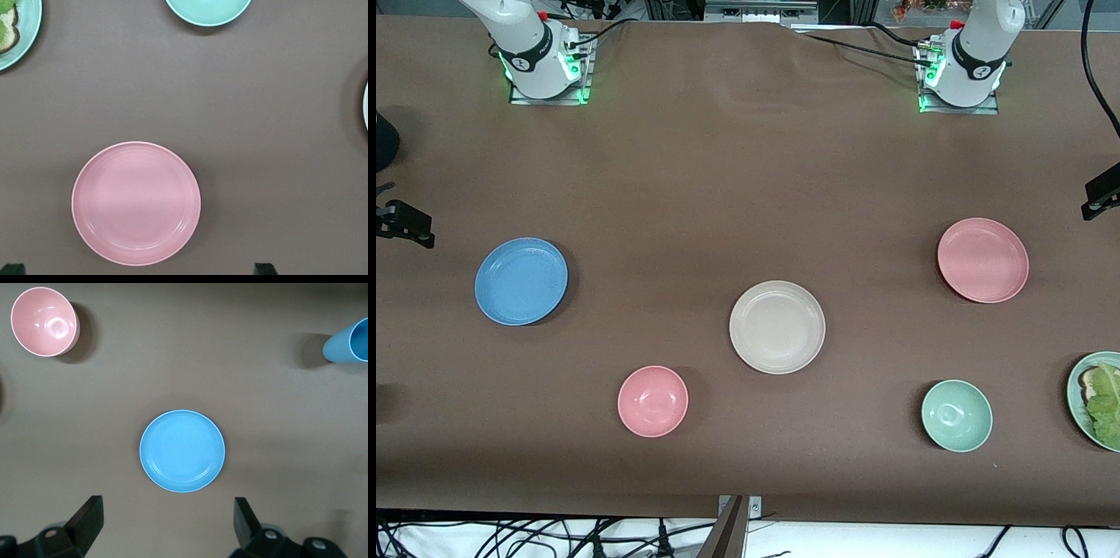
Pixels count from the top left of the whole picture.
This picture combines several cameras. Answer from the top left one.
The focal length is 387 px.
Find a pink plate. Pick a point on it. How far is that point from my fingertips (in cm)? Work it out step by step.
Where the fingertips would meet: pixel (141, 271), depth ≈ 16.4 cm
Pink plate: pixel (134, 202), depth ≈ 61.4 cm
Forward = object depth − fingertip depth = 61.4 − 16.4 = 45.0 cm
Right of the fingertips ≈ -3.8 cm
Down from the fingertips ≈ 6.0 cm
Distance = √(forward² + right² + down²) = √(45.0² + (-3.8)² + 6.0²) = 45.6 cm
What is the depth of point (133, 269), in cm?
62.8
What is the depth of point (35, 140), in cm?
60.2
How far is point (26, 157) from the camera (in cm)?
60.5
